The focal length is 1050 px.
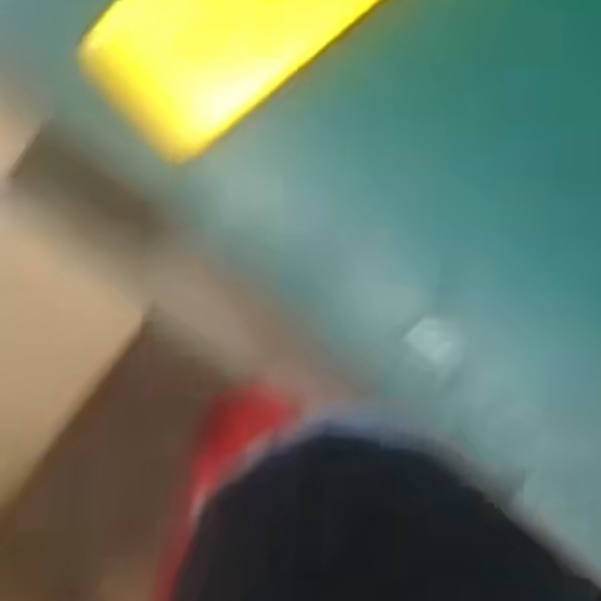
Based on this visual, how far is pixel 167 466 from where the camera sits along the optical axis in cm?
128.3

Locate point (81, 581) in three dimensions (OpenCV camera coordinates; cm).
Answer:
(-24.5, 31.6, 123.8)

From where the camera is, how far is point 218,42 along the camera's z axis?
44.5cm

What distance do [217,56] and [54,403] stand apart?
0.525 metres

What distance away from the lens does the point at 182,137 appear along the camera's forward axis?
450 mm

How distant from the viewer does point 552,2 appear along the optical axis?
23.06 inches

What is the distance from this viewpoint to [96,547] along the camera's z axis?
4.106 feet

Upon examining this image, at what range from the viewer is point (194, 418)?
128.2 centimetres

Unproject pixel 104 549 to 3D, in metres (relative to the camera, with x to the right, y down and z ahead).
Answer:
(-0.223, 0.284, 1.250)

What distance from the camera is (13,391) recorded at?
2.944 ft

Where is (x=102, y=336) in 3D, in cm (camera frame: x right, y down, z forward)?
(-16.9, 3.0, 92.7)

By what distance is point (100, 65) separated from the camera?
1.435 ft

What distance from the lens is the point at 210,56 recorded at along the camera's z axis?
0.446m
